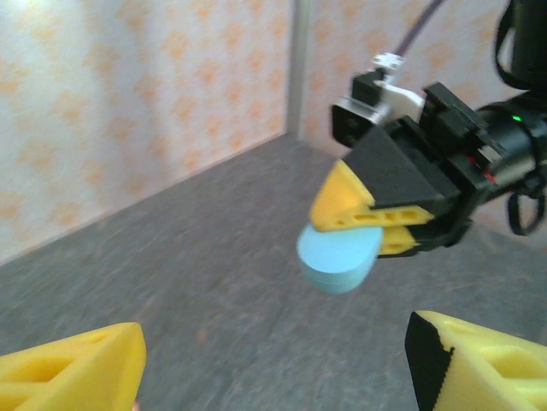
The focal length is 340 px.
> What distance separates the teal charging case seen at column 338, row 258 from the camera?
0.180 meters
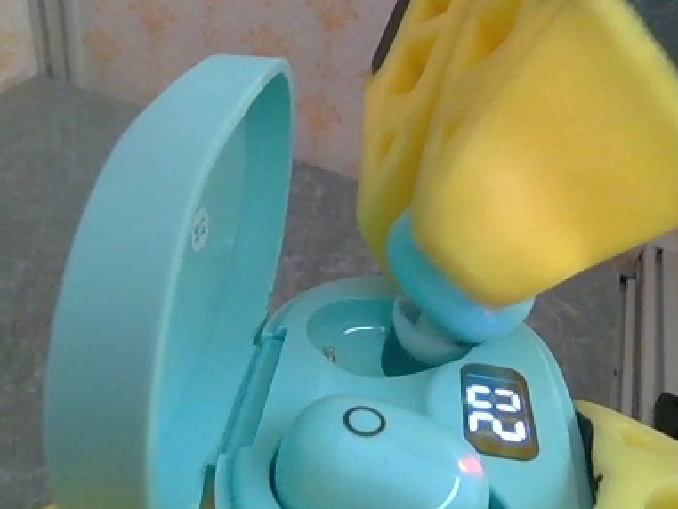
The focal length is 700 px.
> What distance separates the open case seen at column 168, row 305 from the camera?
0.048 meters
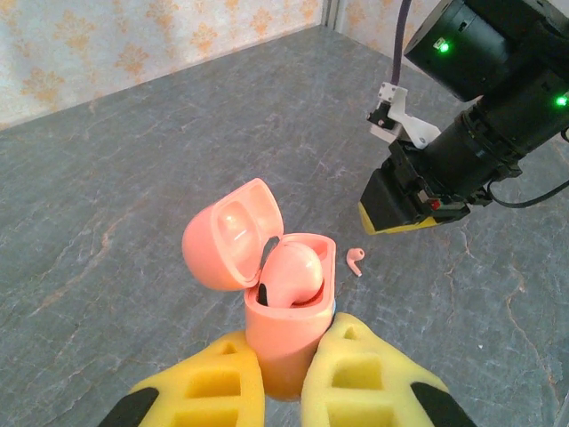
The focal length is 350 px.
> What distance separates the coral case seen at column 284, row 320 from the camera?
0.074 meters
